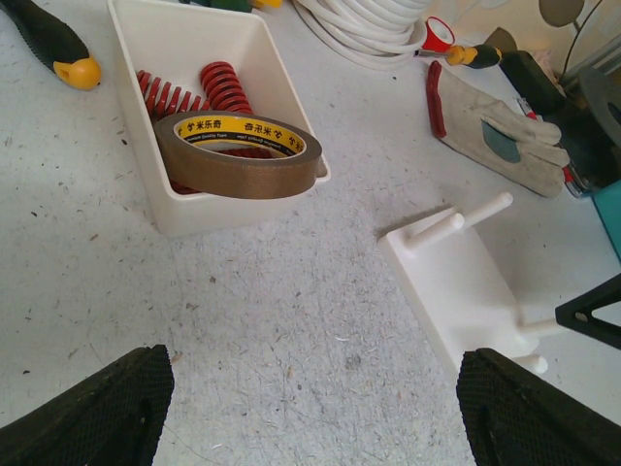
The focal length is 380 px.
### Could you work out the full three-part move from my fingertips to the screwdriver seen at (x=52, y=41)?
Left 17.7 centimeters, up 8.2 centimeters, forward 20.4 centimeters

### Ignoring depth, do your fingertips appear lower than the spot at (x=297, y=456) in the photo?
No

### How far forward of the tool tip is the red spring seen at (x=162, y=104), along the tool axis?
Approx. 20.7 centimeters

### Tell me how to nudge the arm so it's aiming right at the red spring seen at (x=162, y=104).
Left 11.2 centimeters, up 4.2 centimeters

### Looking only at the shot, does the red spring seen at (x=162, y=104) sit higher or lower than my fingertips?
Higher

